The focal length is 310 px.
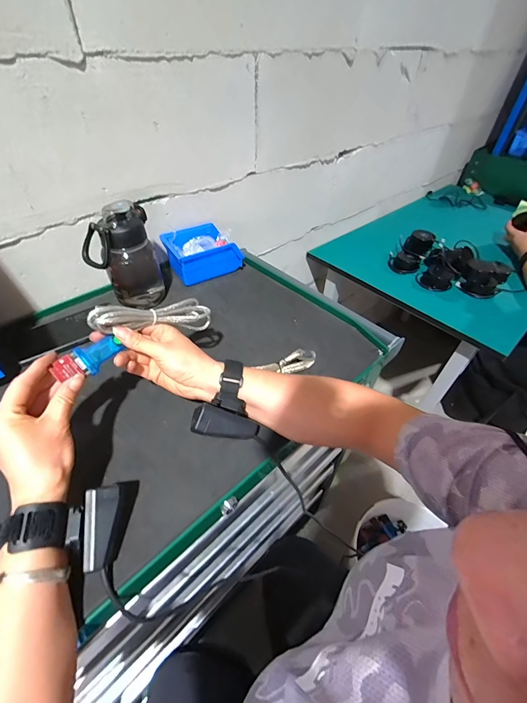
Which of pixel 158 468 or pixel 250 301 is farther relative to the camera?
pixel 250 301

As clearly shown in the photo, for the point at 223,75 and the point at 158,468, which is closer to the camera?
the point at 158,468

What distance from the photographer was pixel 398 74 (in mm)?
854

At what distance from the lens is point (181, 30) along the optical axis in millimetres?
485

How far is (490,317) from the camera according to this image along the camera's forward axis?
798 millimetres

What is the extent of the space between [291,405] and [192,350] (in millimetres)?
136

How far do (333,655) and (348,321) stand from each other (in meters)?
0.443

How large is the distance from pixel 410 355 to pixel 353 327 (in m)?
1.252

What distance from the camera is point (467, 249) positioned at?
881 millimetres

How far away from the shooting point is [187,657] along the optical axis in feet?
1.875

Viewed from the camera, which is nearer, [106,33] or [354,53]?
[106,33]

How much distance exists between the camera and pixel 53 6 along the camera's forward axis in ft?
1.274

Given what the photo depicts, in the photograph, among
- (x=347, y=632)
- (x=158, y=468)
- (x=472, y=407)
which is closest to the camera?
(x=347, y=632)

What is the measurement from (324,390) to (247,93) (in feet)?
2.007

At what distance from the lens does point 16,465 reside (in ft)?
0.898

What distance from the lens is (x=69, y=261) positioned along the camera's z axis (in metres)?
0.558

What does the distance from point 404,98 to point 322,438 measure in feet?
3.610

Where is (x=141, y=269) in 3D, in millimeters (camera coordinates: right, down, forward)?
(-211, -142, 544)

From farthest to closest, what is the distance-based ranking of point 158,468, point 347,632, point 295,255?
point 295,255 → point 158,468 → point 347,632

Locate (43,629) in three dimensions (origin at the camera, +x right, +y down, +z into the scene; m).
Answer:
(-0.161, 0.203, 0.229)

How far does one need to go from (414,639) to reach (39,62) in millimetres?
706

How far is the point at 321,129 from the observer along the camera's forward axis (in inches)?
42.27

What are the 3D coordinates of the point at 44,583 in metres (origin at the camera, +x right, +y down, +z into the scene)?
(-0.173, 0.183, 0.248)
